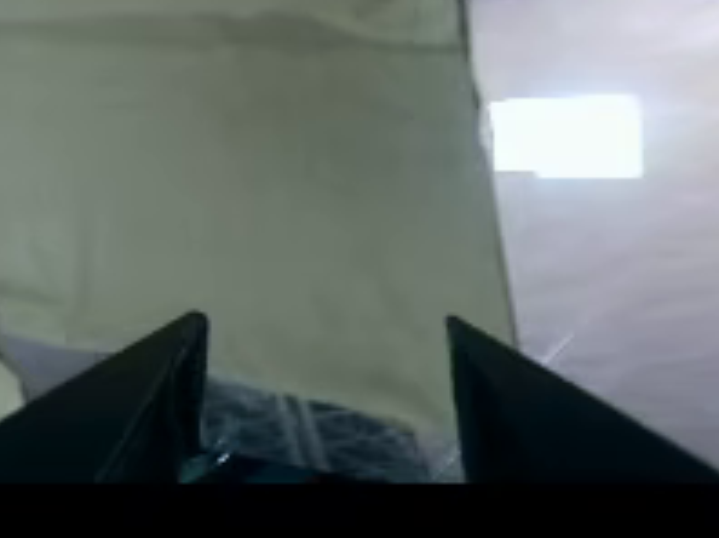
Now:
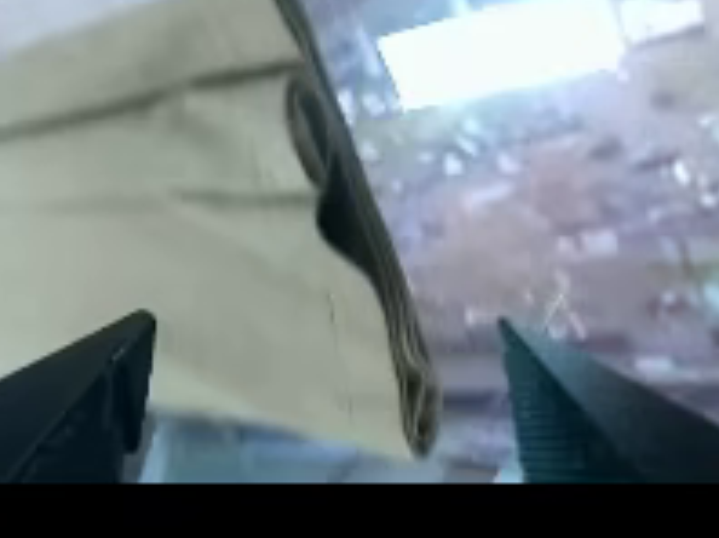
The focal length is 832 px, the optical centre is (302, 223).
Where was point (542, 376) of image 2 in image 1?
on the gripper
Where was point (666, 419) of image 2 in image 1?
on the gripper
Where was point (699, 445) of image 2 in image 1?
on the gripper
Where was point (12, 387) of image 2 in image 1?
on the gripper
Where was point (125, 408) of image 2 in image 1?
on the gripper
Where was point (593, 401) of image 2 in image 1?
on the gripper
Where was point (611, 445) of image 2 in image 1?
on the gripper
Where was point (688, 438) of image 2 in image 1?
on the gripper
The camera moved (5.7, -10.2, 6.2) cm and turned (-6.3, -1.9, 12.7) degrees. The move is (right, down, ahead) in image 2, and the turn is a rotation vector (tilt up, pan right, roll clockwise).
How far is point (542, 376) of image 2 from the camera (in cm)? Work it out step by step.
Match in image 1: it moves with the camera, so can't triangulate
Depth by eye: about 14.0 cm
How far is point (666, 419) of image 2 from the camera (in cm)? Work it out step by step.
Match in image 1: it moves with the camera, so can't triangulate
Depth by eye: about 11.6 cm
